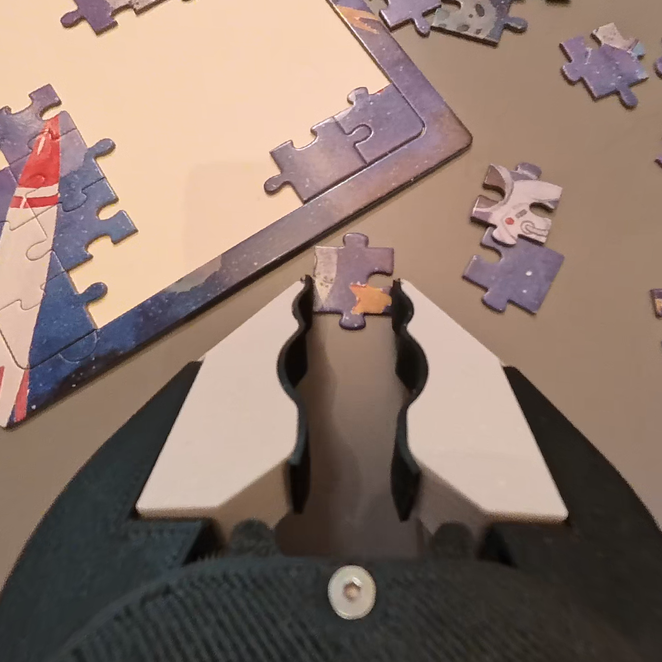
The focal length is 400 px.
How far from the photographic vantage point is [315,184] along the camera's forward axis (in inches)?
6.42

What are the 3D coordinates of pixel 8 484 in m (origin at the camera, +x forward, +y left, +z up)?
(0.151, 0.114, -0.054)

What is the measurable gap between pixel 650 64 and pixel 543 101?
0.05 meters

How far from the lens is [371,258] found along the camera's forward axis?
157 mm

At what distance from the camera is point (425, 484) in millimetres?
70

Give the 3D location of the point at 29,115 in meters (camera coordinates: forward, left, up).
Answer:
(0.176, 0.129, 0.093)

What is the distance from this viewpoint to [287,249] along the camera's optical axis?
158 mm

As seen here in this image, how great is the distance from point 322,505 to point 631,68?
0.735 feet

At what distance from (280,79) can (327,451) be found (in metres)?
0.16

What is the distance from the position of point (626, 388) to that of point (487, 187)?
0.10 metres

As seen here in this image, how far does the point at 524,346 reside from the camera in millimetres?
148

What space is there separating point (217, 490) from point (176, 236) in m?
0.12

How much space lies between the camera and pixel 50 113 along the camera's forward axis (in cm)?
17.7

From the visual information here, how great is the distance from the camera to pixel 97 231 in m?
0.17

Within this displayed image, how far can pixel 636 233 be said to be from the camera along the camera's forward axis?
152 millimetres

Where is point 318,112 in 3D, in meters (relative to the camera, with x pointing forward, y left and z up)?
(0.170, 0.005, 0.095)

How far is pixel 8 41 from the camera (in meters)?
0.18
